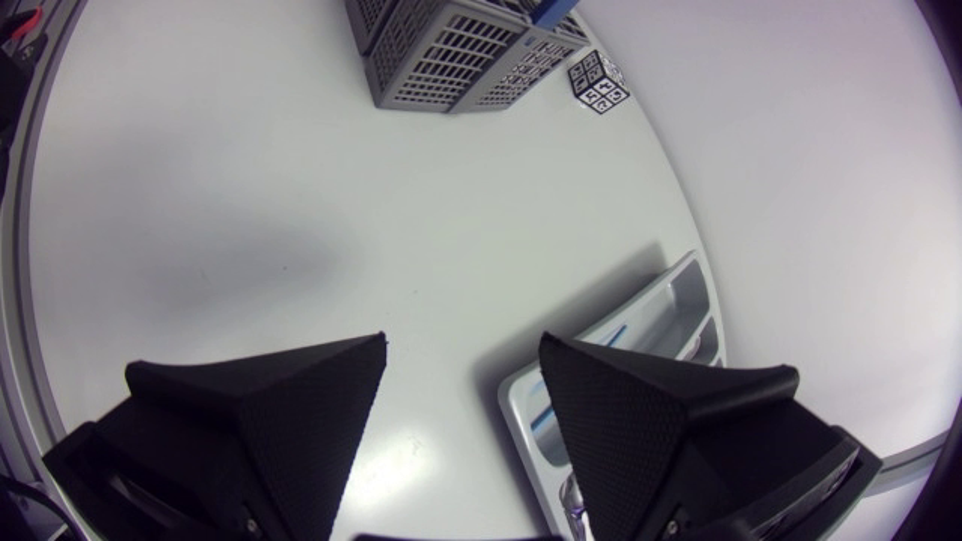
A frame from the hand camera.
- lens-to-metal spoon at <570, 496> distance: 23 cm.
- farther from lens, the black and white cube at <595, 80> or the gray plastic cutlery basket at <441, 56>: The black and white cube.
